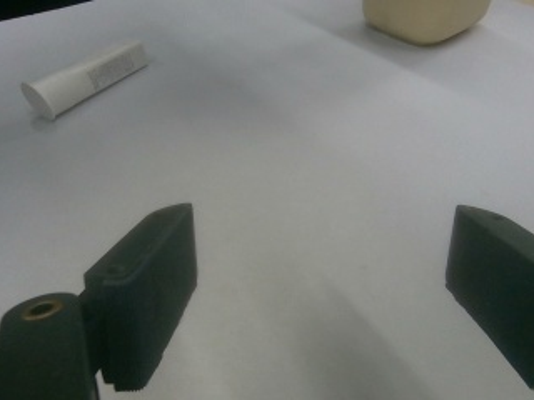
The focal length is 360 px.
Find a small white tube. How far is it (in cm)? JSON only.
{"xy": [62, 89], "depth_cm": 24.3}
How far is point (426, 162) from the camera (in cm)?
19.9
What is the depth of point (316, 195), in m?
0.187
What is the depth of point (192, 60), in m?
0.294
